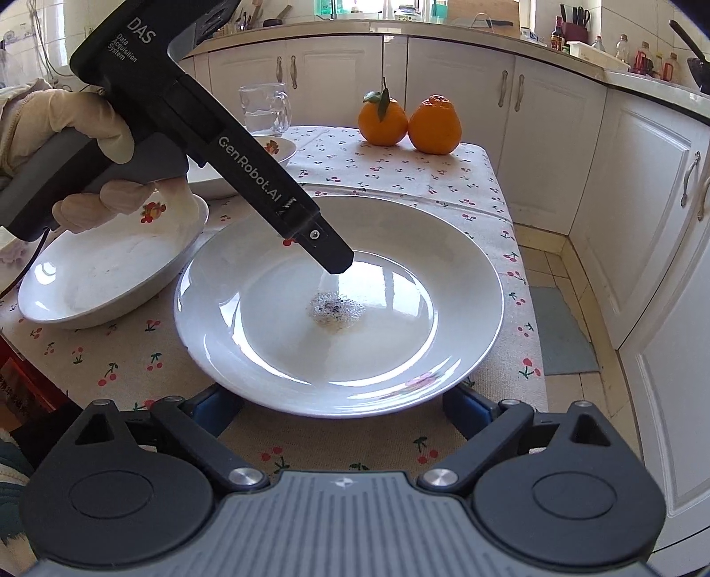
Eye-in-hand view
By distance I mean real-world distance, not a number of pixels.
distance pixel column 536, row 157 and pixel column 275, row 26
Approx. 108.2 centimeters
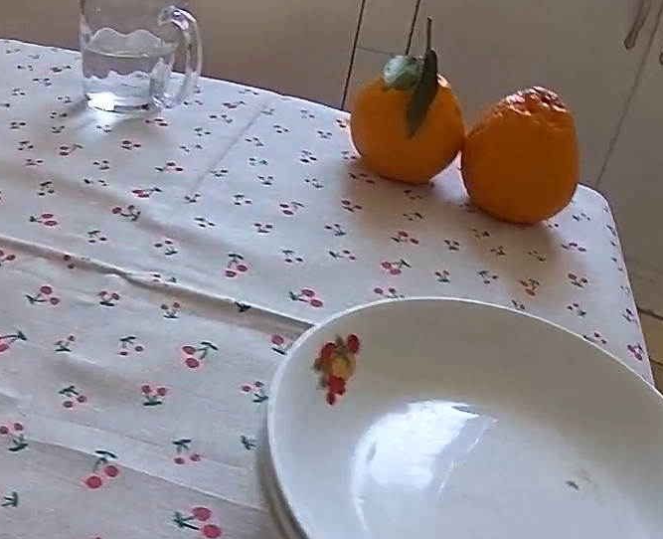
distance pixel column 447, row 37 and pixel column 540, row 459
Approx. 99.9 centimeters
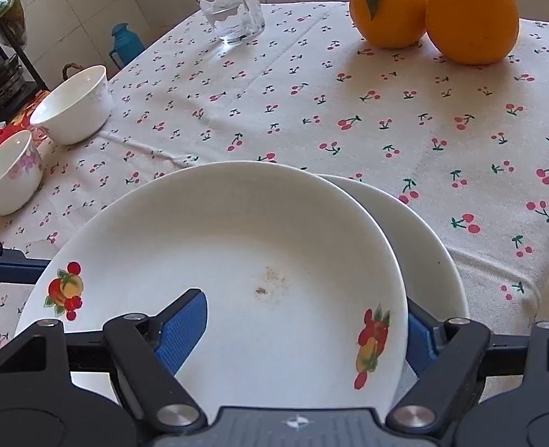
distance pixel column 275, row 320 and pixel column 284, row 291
Approx. 1.3 centimeters
